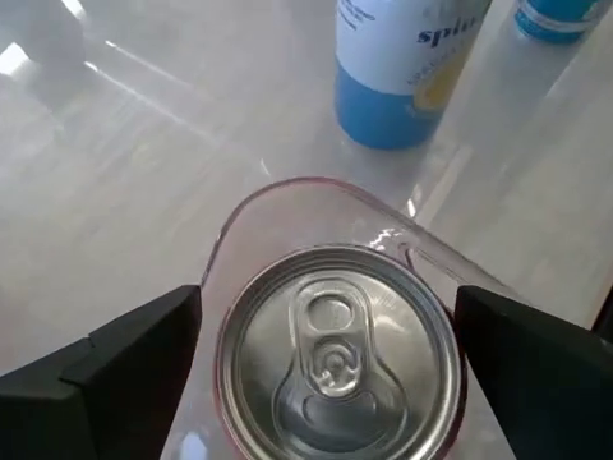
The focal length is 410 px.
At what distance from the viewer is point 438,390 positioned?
3.52 inches

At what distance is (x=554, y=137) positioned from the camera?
25.4 centimetres

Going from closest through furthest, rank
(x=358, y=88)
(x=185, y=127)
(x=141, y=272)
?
(x=358, y=88) < (x=141, y=272) < (x=185, y=127)

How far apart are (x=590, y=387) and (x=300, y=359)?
53mm

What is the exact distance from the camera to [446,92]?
0.211m

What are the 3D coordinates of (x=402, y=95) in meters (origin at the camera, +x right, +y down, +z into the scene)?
(0.047, -0.067, 0.206)

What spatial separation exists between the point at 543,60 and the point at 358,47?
156mm

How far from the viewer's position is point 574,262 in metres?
0.229

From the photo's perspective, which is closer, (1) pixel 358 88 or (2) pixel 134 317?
(2) pixel 134 317

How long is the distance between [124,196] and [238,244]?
0.082 m

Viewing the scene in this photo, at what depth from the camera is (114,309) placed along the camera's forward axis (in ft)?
0.769

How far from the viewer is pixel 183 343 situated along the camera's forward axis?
93mm

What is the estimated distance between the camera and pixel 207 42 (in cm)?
29.3

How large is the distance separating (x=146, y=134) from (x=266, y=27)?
11.4 cm

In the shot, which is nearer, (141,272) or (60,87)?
(141,272)

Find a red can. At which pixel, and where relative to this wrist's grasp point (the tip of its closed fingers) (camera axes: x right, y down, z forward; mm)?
[332, 371], offset (-2, 11, -20)

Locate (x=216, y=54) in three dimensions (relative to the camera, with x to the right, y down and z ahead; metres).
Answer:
(-0.063, -0.123, 0.289)

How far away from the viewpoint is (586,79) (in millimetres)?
265
